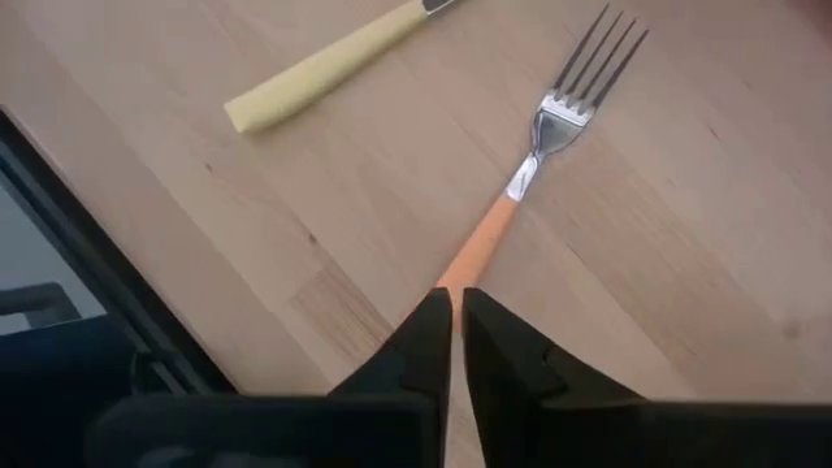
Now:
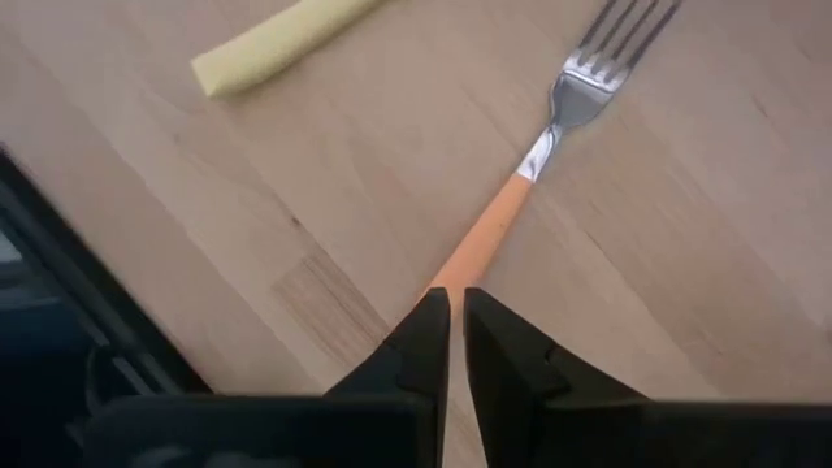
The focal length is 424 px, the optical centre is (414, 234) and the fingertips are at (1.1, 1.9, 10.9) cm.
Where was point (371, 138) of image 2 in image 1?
[378, 166]
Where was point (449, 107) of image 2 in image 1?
[444, 138]
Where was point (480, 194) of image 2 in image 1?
[472, 213]
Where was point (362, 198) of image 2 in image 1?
[370, 218]
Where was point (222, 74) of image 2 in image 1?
[252, 114]
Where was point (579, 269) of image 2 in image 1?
[562, 276]
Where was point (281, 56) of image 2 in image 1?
[300, 98]
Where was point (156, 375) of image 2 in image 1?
[189, 377]
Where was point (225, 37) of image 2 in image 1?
[252, 82]
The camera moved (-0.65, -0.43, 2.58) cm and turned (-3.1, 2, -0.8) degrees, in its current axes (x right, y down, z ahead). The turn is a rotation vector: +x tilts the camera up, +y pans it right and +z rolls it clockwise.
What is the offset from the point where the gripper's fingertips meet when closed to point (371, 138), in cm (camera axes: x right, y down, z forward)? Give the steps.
In image 1: (378, 166)
Lens distortion: small
Without the rotation = (378, 166) rotated by (3.1, -2, 0.8) degrees = (364, 141)
Disparity in x = 364 − 371 = -7 px, too small to triangulate
Depth by eye ≈ 18.5 cm
Right of the camera = (x − centre x) × depth / focal length = (371 − 414) × 18.5 / 424 = -1.9 cm
Down from the camera = (y − centre y) × depth / focal length = (138 − 234) × 18.5 / 424 = -4.2 cm
From the fingertips = (right, down, depth) − fingertips = (-1.9, -4.2, 18.5) − (1.1, 1.9, 10.9) = (-3.0, -6.1, 7.6) cm
Between the fingers? no
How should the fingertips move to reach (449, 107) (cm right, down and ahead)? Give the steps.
In image 1: (444, 138)
Lens distortion: small
Without the rotation = (444, 138) rotated by (3.1, -2, 0.8) degrees = (431, 114)
Disparity in x = 431 − 449 = -18 px
Pixels from centre = 431 − 414 = 17 px
Depth = (focal length × move right − pixels from centre × move ahead) / disparity = (424 × (-0.65) − 17 × 2.58) / (-18) = (-275.6 − 43.86) / (-18) = -319.46 / (-18) = 17.7 cm
Right of the camera = (x − centre x) × depth / focal length = (449 − 414) × 17.7 / 424 = 1.5 cm
Down from the camera = (y − centre y) × depth / focal length = (107 − 234) × 17.7 / 424 = -5.3 cm
From the fingertips = (right, down, depth) − fingertips = (1.5, -5.3, 17.7) − (1.1, 1.9, 10.9) = (0.4, -7.2, 6.8) cm
Between the fingers? no
